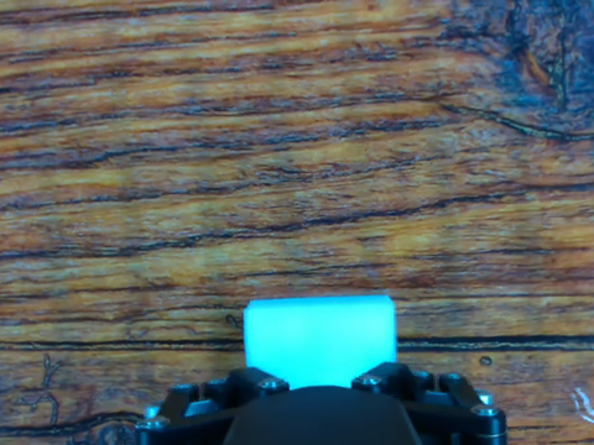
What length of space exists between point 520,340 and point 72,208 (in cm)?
23.6

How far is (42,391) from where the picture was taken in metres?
0.29

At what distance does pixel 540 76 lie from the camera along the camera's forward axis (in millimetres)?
277

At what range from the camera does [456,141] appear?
27.9cm

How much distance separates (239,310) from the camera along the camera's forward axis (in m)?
0.28

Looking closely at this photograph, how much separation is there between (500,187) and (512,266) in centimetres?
4.0

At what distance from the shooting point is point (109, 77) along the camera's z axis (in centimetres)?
29.0

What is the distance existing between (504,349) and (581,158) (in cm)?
10.3

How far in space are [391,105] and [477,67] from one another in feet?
0.15

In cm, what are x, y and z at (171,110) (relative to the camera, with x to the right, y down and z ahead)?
(-6.4, -5.7, 28.8)

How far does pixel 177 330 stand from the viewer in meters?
0.29

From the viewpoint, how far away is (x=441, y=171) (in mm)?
279

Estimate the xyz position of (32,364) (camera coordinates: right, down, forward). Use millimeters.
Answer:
(-134, 72, 291)

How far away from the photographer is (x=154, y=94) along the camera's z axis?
0.29 m

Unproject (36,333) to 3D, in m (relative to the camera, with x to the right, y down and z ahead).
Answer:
(-0.132, 0.056, 0.291)

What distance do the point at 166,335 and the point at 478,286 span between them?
0.16m

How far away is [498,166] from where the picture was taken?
0.28m

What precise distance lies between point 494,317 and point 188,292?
6.12 inches
